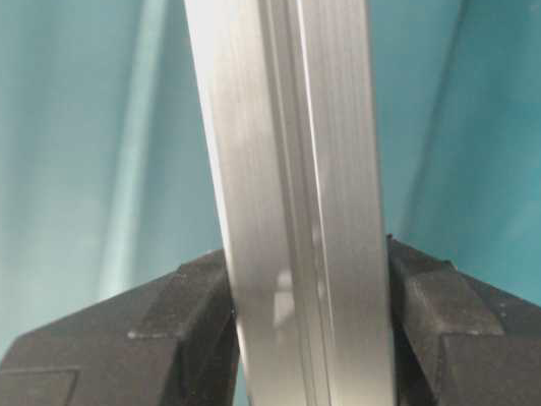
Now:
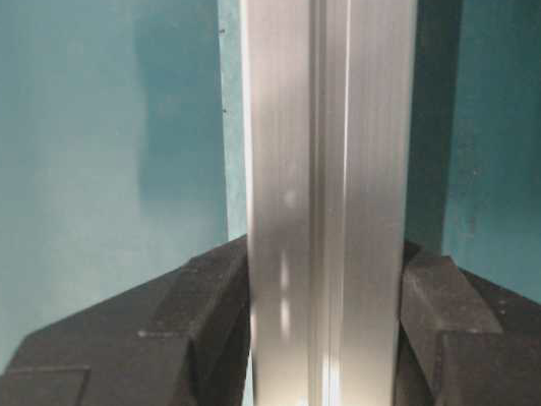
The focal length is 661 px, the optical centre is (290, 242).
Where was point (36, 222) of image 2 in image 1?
[45, 146]
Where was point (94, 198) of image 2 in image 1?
[73, 141]
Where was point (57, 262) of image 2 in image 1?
[50, 166]
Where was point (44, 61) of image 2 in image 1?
[65, 81]
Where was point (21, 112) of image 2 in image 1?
[51, 99]
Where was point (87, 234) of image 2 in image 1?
[66, 156]
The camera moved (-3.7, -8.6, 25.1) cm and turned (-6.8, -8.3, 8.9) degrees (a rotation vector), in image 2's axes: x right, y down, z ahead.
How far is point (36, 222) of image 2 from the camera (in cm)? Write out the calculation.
Same point in image 1: (45, 146)
Lens distortion: small
Without the rotation = (45, 146) rotated by (6.8, 8.3, -8.9) degrees = (128, 102)
Shift in y = 102 - 222 = -120 px
Pixels from centre = 102 - 242 = -140 px
Depth = (focal length · move down - pixels from centre · move ahead) / shift = (661 · (-8.6) - (-140) · 25.1) / (-120) = (-5684.6 - (-3514)) / (-120) = -2170.6 / (-120) = 18.1 cm
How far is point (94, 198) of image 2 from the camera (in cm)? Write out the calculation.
Same point in image 1: (73, 141)
Lens distortion: small
Without the rotation = (73, 141) rotated by (6.8, 8.3, -8.9) degrees = (152, 92)
Shift in y = 92 - 198 = -106 px
Pixels from centre = 92 - 242 = -150 px
Depth = (focal length · move down - pixels from centre · move ahead) / shift = (661 · (-8.6) - (-150) · 25.1) / (-106) = (-5684.6 - (-3765)) / (-106) = -1919.6 / (-106) = 18.1 cm
